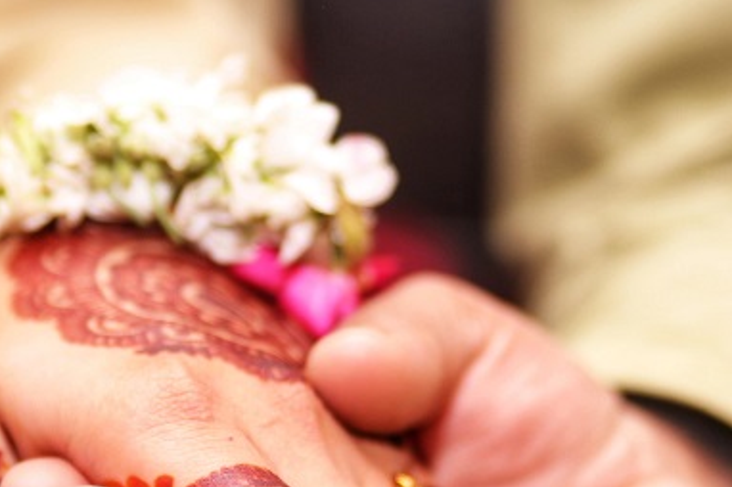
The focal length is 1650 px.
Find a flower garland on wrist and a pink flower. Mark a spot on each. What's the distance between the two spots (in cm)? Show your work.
Flower garland on wrist: pixel (156, 181), depth ≈ 34.2 cm
Pink flower: pixel (315, 286), depth ≈ 34.4 cm
Offset in the image plane ≈ 3.9 cm
Depth offset = 34.4 - 34.2 = 0.2 cm
Distance = sqrt(offset in the image plane^2 + depth offset^2) = sqrt(3.9^2 + 0.2^2) = 3.9 cm
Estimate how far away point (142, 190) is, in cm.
34.1
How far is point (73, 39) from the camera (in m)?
0.476
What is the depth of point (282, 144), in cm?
34.0
